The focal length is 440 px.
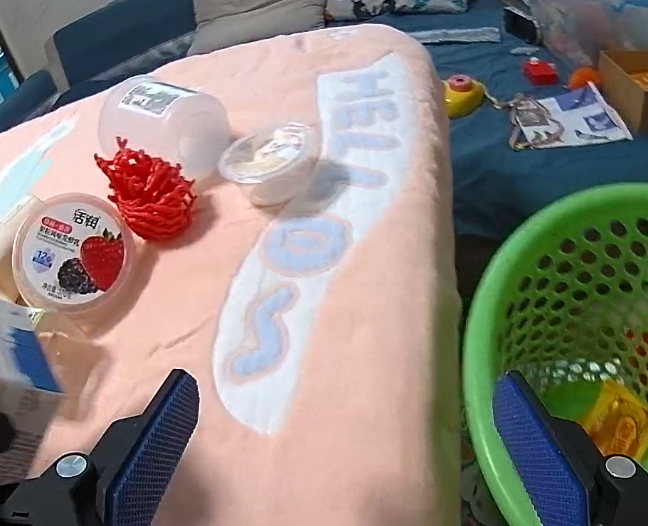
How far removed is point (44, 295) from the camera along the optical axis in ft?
0.798

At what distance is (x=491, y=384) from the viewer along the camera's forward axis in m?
0.188

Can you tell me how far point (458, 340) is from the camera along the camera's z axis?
0.227 metres

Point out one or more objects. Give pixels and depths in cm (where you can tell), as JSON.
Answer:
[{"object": "berry yogurt cup", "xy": [75, 256], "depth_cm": 26.2}, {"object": "clear jar", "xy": [168, 121]}, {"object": "small white tub", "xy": [271, 160], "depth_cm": 28.9}, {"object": "yellow wrapper", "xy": [625, 419], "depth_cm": 31.9}, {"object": "blue sofa", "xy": [554, 156], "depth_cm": 72.7}]

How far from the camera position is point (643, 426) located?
0.313m

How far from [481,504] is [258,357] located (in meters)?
0.279

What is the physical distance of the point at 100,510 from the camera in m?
0.064

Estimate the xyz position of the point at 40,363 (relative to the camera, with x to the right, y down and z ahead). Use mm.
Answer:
(-111, 39, 142)

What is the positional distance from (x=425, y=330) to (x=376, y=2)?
5.401 ft

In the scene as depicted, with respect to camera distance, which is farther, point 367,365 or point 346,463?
point 367,365

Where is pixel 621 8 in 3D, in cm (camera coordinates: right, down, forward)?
(64.2, -56.0, 67.1)

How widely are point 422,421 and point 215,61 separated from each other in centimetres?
56.2

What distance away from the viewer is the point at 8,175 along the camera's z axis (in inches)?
21.18

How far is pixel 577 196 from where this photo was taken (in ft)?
0.818

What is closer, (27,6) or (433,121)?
(433,121)

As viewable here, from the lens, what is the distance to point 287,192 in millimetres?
307

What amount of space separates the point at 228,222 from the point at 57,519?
0.265m

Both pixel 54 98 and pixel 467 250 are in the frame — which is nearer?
pixel 467 250
